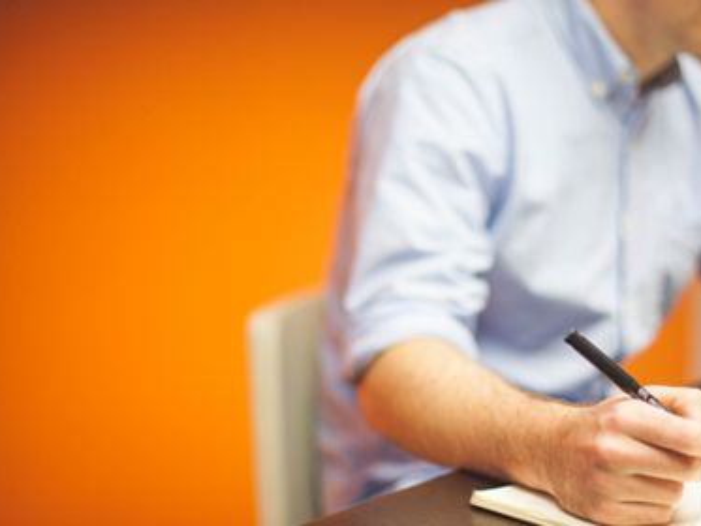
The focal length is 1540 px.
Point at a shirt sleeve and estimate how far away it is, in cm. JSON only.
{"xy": [418, 207], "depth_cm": 123.2}
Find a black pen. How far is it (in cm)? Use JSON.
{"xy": [623, 378], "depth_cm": 92.6}
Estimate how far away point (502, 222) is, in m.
1.36
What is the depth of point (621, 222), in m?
1.47
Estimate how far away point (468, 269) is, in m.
1.24
